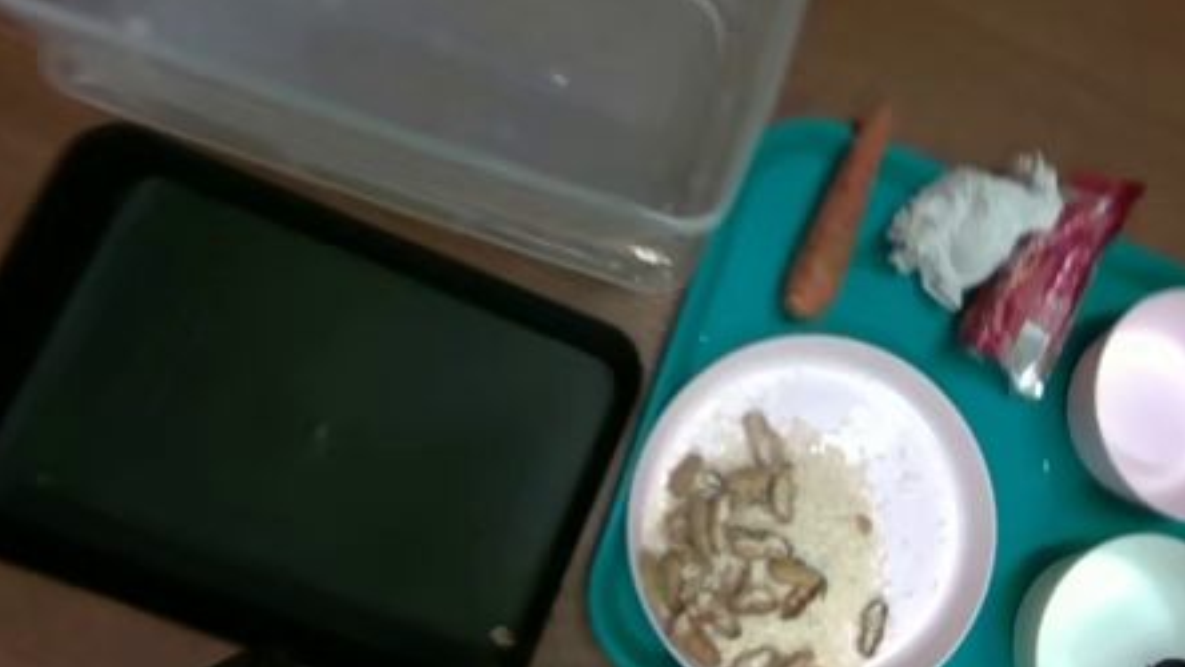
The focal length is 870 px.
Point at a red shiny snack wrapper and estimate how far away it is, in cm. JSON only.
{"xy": [1020, 316], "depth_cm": 45.4}
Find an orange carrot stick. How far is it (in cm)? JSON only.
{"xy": [823, 260], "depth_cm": 43.6}
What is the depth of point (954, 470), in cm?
44.8
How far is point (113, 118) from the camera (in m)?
0.407
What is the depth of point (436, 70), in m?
0.436
